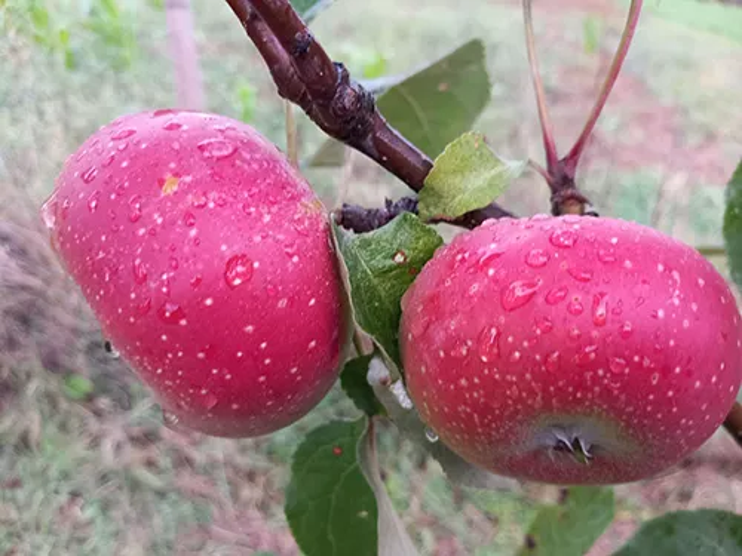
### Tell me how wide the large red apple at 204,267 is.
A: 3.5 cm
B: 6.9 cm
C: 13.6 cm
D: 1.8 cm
B: 6.9 cm

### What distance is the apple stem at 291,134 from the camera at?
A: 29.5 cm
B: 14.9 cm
A: 29.5 cm

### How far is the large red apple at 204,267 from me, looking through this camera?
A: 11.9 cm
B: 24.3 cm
B: 24.3 cm

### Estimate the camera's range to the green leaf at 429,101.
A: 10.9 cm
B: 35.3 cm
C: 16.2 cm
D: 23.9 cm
B: 35.3 cm

